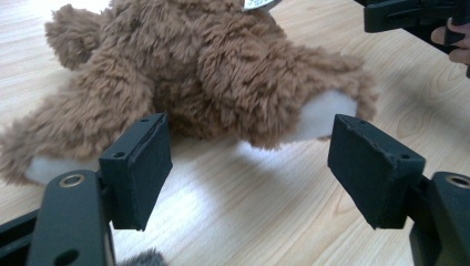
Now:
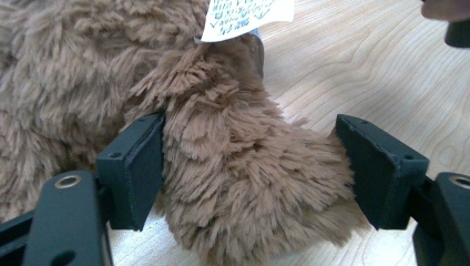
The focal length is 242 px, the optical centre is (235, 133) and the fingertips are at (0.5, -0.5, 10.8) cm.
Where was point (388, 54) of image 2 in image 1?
[364, 55]
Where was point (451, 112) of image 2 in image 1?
[414, 92]
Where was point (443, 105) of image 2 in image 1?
[410, 87]
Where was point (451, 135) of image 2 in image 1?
[414, 109]
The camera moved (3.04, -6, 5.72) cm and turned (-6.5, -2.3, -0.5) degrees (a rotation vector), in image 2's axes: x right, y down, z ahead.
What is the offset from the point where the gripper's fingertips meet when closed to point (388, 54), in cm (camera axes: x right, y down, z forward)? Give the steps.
In image 1: (364, 55)
Lens distortion: small
Corrected for the turn = (364, 55) rotated by (6.5, 2.3, 0.5) degrees = (384, 22)
Parallax in y = 22 − 54 = -32 px
Pixels from centre = 22 − 133 = -111 px
Depth = (focal length × move down − pixels from centre × move ahead) / parallax = (242 × (-6) − (-111) × 5.72) / (-32) = (-1452 − (-634.92)) / (-32) = -817.08 / (-32) = 25.5 cm
Right of the camera ≈ 16.4 cm
Down from the camera ≈ -8.4 cm
Offset = (right, down, depth) − fingertips = (16.4, -8.4, 25.5) − (0.5, -0.5, 10.8) = (15.9, -7.9, 14.7) cm
If I closed now, would that point be between the fingertips? no
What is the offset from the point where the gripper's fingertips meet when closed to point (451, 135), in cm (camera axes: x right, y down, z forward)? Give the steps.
In image 1: (414, 109)
Lens distortion: small
Corrected for the turn = (414, 109) rotated by (6.5, 2.3, 0.5) degrees = (433, 81)
Parallax in y = 81 − 135 = -54 px
Pixels from centre = 81 − 133 = -52 px
Depth = (focal length × move down − pixels from centre × move ahead) / parallax = (242 × (-6) − (-52) × 5.72) / (-54) = (-1452 − (-297.44)) / (-54) = -1154.56 / (-54) = 21.4 cm
Right of the camera ≈ 19.4 cm
Down from the camera ≈ 0.2 cm
Offset = (right, down, depth) − fingertips = (19.4, 0.2, 21.4) − (0.5, -0.5, 10.8) = (18.9, 0.7, 10.6) cm
If I closed now, would that point be between the fingertips? no
